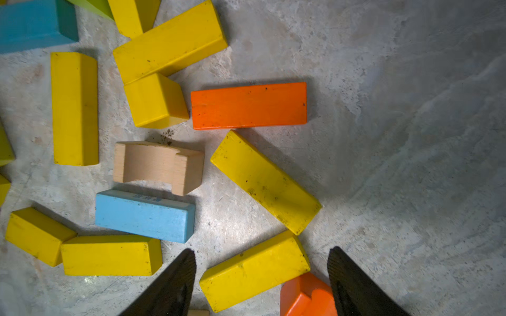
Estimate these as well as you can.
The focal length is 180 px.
Exceeds 6 centimeters in width: the yellow bar at pixel column 294, row 206? (Y/N) N
What's the end-to-end length of the yellow bar at pixel column 294, row 206? Reply in plain English. A ruler laid along the yellow bar at pixel column 294, row 206 would read about 9.0 centimeters.
Figure out the length of the orange block at pixel column 269, row 104. Reply in plain English. The longest measurement of the orange block at pixel column 269, row 104 is around 8.9 centimeters.
How much distance separates the camera from the yellow bar at pixel column 294, row 206? Reply in plain English. In this image, the depth of the yellow bar at pixel column 294, row 206 is roughly 13.9 centimeters.
The orange block at pixel column 269, row 104 is how far from the camera? Reply in plain English. Along the camera's viewing axis, the orange block at pixel column 269, row 104 is 13.4 centimeters out.
